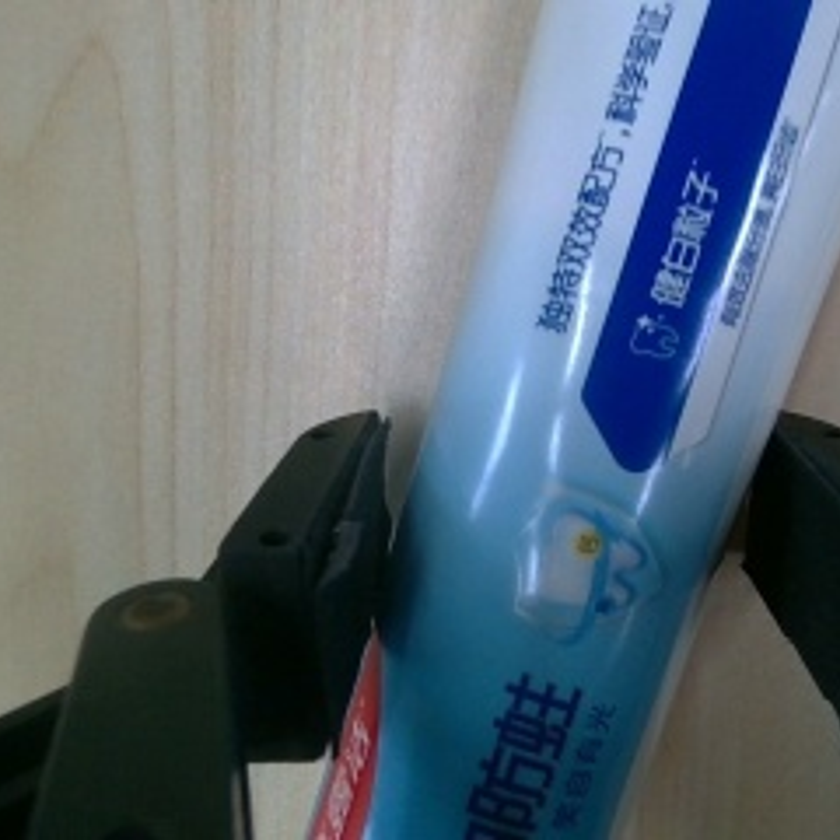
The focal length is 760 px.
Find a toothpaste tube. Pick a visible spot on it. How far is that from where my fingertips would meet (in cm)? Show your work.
Where the fingertips would meet: at (566, 464), depth ~ 11.2 cm
Toothpaste tube: at (705, 110), depth ~ 7.2 cm
Ahead = object depth - fingertip depth = 7.2 - 11.2 = -4.0 cm
Right of the fingertips ~ 0.9 cm
Down from the fingertips ~ -3.6 cm
Straight-line distance = sqrt(ahead**2 + right**2 + down**2) = sqrt((-4.0)**2 + 0.9**2 + (-3.6)**2) = 5.5 cm
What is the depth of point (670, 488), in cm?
7.4
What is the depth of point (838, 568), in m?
0.074
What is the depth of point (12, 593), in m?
0.122
